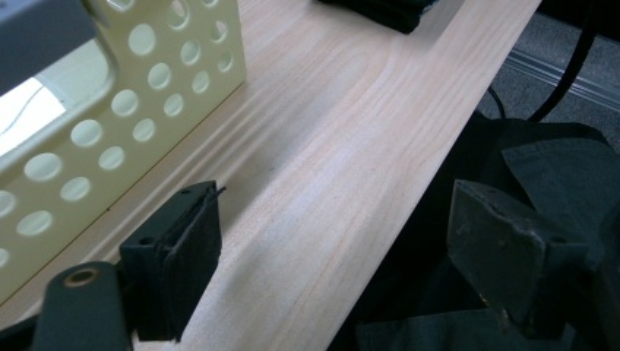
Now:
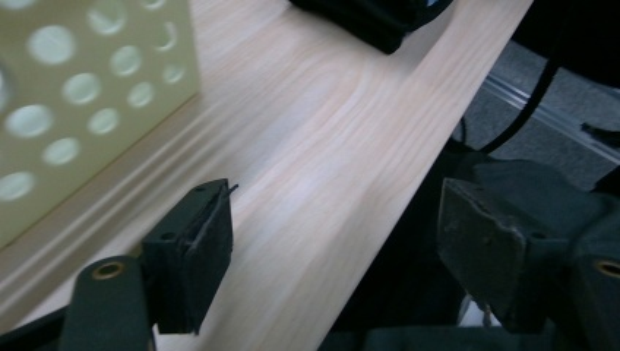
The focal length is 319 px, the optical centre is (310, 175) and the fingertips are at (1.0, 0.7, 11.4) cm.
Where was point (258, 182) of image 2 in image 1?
[293, 161]
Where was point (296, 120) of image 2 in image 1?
[331, 99]
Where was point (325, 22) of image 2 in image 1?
[349, 13]
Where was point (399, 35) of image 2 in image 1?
[418, 13]
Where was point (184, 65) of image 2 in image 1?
[233, 56]
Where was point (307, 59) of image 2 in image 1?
[338, 45]
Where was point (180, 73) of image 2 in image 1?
[230, 63]
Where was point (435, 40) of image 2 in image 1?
[453, 14]
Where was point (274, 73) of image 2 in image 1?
[309, 60]
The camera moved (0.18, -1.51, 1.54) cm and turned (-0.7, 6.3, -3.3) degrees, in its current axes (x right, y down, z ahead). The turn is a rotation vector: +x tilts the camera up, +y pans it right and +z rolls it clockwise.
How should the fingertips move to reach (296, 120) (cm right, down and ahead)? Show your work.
Match in image 1: (331, 99)
Lens distortion: small
Without the rotation = (331, 99) rotated by (0.7, -6.3, 3.3) degrees = (300, 95)
Parallax in y = 95 − 120 = -25 px
Pixels from centre = 95 − 175 = -80 px
Depth = (focal length × move down − pixels from centre × move ahead) ÷ parallax = (319 × (-1.51) − (-80) × 1.54) ÷ (-25) = (-481.69 − (-123.2)) ÷ (-25) = -358.49 ÷ (-25) = 14.3 cm
Right of the camera = (x − centre x) × depth ÷ focal length = (296 − 310) × 14.3 ÷ 319 = -0.6 cm
Down from the camera = (y − centre y) × depth ÷ focal length = (120 − 175) × 14.3 ÷ 319 = -2.5 cm
From the fingertips = (right, down, depth) − fingertips = (-0.6, -2.5, 14.3) − (1.0, 0.7, 11.4) = (-1.6, -3.2, 2.9) cm
Between the fingers? no
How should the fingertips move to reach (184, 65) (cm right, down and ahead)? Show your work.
Match in image 1: (233, 56)
Lens distortion: small
Without the rotation = (233, 56) rotated by (0.7, -6.3, 3.3) degrees = (202, 42)
Parallax in y = 42 − 65 = -23 px
Pixels from centre = 42 − 175 = -133 px
Depth = (focal length × move down − pixels from centre × move ahead) ÷ parallax = (319 × (-1.51) − (-133) × 1.54) ÷ (-23) = (-481.69 − (-204.82)) ÷ (-23) = -276.87 ÷ (-23) = 12.0 cm
Right of the camera = (x − centre x) × depth ÷ focal length = (184 − 310) × 12.0 ÷ 319 = -4.7 cm
Down from the camera = (y − centre y) × depth ÷ focal length = (65 − 175) × 12.0 ÷ 319 = -4.1 cm
From the fingertips = (right, down, depth) − fingertips = (-4.7, -4.1, 12.0) − (1.0, 0.7, 11.4) = (-5.7, -4.8, 0.6) cm
Between the fingers? no
